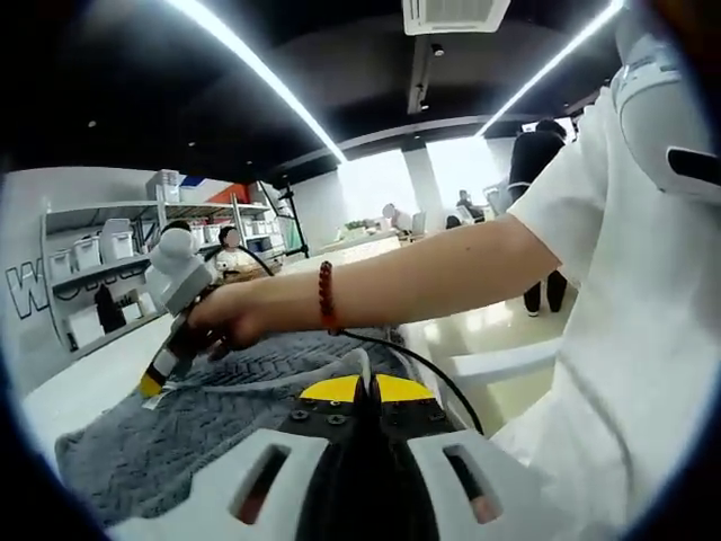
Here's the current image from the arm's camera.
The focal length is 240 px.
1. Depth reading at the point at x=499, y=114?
11.5 ft.
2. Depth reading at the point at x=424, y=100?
11.2 ft.
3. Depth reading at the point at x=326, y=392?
0.3 ft.
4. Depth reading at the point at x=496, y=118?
12.2 ft.
